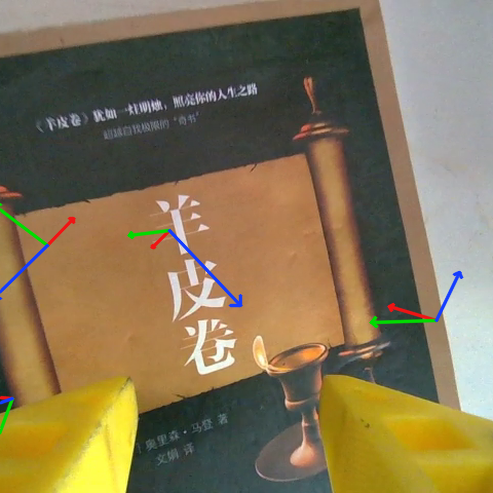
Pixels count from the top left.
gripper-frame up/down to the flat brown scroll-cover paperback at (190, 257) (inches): 0.9 up
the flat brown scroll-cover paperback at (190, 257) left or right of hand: left
